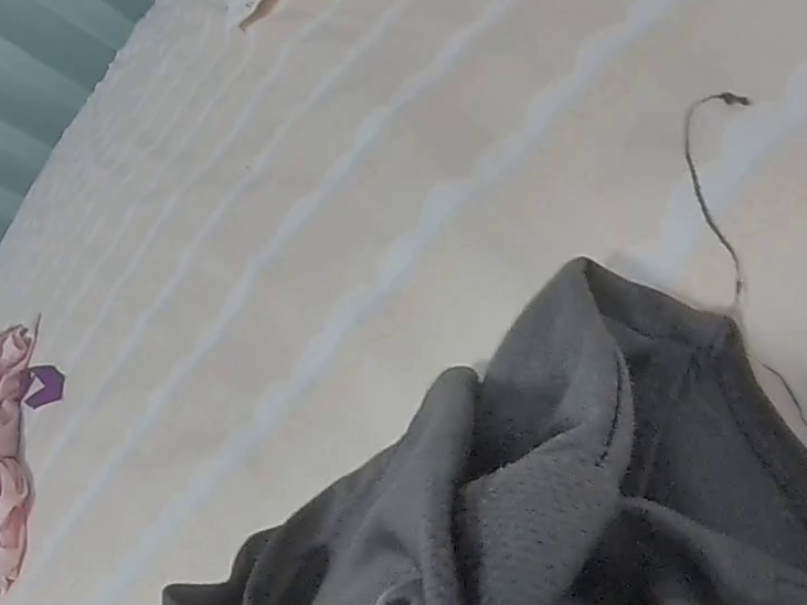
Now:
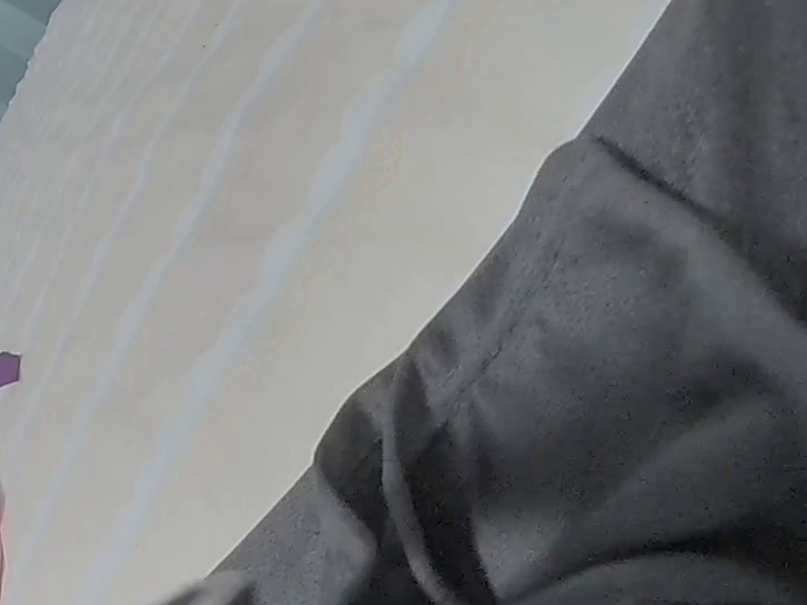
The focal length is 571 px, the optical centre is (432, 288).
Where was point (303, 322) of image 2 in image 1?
[274, 472]
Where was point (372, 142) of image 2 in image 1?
[344, 348]
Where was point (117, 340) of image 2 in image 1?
[144, 412]
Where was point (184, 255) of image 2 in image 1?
[203, 368]
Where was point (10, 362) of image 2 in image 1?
[55, 379]
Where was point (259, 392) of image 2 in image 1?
[238, 510]
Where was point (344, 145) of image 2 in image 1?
[325, 339]
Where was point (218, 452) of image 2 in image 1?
[204, 541]
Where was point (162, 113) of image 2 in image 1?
[206, 216]
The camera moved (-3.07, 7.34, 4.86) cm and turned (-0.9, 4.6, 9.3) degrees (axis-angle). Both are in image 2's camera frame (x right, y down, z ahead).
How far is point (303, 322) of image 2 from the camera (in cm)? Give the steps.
In image 1: (274, 472)
Lens distortion: too large to triangulate
Estimated depth ~ 17.4 cm
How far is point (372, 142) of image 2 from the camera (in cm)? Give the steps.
In image 1: (344, 348)
Lens distortion: small
Corrected for the turn = (344, 348) rotated by (0.9, -4.6, -9.3) degrees = (307, 357)
Disparity in y = 357 - 142 = 215 px
Pixels from centre = 357 - 288 = 69 px
Depth = (focal length * move down - pixels from centre * move ahead) / disparity = (571 * 7.34 - 69 * 4.86) / 215 = (4191.14 - 335.34) / 215 = 3855.8 / 215 = 17.9 cm
